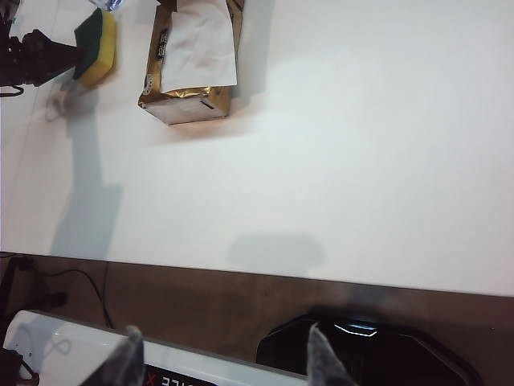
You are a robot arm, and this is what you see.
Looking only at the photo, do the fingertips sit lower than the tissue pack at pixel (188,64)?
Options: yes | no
yes
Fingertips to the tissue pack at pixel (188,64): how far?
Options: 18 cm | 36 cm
36 cm
